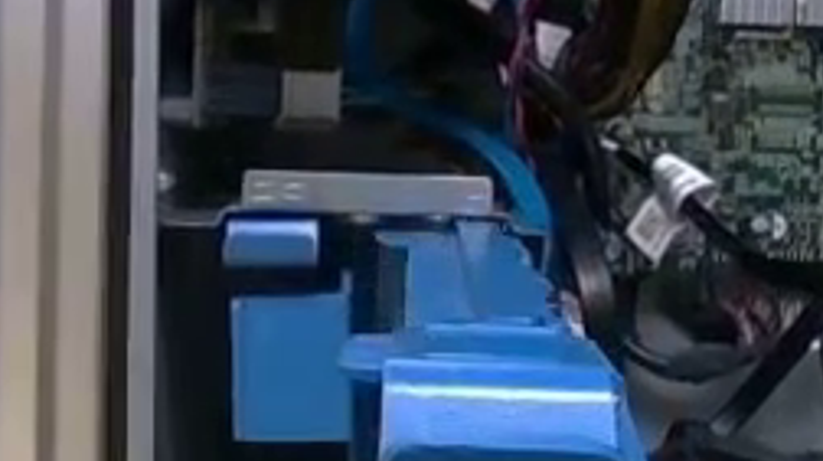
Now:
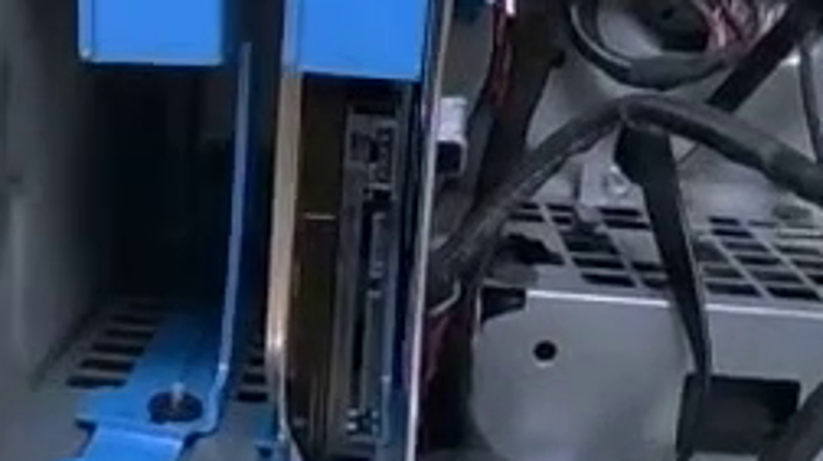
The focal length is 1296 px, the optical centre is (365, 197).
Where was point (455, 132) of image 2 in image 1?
hidden
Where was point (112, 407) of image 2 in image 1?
out of view
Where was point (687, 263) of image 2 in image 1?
out of view
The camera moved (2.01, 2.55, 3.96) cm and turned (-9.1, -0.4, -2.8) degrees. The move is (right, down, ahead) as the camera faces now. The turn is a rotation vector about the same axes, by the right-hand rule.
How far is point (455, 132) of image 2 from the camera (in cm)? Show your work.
In image 1: hidden, so can't triangulate
Estimated depth: about 24.5 cm
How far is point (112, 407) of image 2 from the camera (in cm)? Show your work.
In image 1: out of view, so can't triangulate
Estimated depth: about 23.8 cm
